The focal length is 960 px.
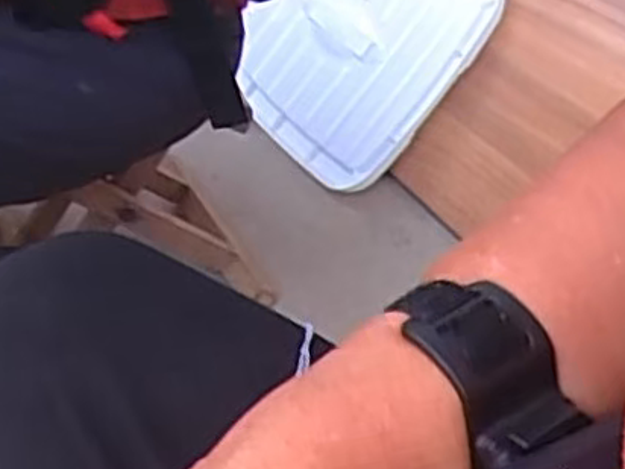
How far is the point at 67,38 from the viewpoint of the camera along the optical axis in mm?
685

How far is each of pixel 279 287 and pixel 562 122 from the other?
336mm

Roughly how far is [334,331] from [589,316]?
2.213 ft

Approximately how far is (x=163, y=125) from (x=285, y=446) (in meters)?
0.53

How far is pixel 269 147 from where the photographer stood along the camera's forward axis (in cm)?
119.6

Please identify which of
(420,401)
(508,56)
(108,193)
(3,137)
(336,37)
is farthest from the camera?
(336,37)

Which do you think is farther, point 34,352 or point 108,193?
point 108,193

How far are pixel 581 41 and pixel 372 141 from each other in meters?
0.26

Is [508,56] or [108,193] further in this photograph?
[508,56]

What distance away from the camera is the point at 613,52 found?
0.97 m

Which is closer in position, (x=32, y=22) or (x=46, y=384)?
(x=46, y=384)

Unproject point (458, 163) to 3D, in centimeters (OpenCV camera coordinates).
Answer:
(16.2, -7.9, 106.7)

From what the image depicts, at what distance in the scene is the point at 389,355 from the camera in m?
0.28

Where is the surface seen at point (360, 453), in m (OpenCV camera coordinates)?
(0.013, 0.059, 0.258)

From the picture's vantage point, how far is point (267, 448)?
0.25 m

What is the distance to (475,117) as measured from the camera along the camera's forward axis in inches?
41.95

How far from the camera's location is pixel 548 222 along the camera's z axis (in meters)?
0.31

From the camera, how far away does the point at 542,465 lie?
0.27 m

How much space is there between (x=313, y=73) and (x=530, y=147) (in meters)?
0.33

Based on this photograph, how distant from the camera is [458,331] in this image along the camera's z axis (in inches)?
11.15

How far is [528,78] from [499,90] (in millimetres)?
38

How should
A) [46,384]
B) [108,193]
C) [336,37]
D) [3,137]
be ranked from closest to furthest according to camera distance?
1. [46,384]
2. [3,137]
3. [108,193]
4. [336,37]

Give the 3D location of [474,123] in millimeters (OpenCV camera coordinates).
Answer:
(178, -122, 1065)
